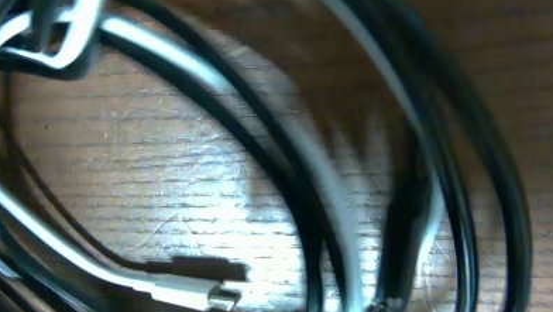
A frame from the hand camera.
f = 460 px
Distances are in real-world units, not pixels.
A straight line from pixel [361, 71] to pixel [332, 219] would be 37 mm long.
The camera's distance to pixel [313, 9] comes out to 102 mm.
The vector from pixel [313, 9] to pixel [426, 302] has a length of 77 mm.
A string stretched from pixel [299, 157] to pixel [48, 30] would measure 69 mm.
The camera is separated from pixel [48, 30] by 114 mm.
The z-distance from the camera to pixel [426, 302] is 116 mm.
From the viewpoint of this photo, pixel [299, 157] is 112 mm away.
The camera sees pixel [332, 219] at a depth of 114 mm.
